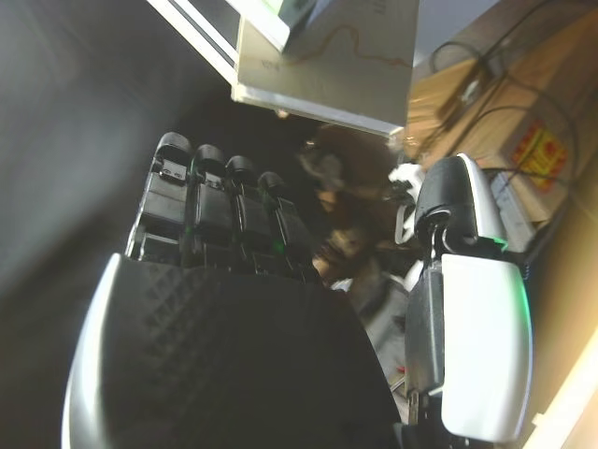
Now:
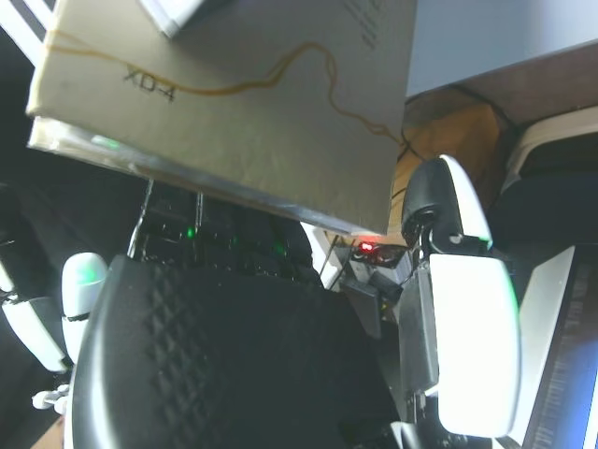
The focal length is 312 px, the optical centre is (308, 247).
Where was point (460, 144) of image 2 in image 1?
[564, 60]
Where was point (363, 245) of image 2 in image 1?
hidden
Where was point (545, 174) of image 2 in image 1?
out of view
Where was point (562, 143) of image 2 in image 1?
out of view
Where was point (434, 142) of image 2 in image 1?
[540, 65]
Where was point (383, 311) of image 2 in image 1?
hidden
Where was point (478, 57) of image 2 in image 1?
out of view
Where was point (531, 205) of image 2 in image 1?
out of view
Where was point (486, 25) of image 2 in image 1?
out of view
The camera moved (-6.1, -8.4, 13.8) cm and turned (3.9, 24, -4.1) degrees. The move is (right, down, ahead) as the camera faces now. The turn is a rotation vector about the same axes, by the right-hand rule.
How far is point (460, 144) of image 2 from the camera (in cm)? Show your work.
In image 1: (564, 60)
Lens distortion: too large to triangulate
Depth ≈ 60.4 cm
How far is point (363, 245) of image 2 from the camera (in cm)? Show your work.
In image 1: hidden, so can't triangulate
Depth ≈ 56.8 cm
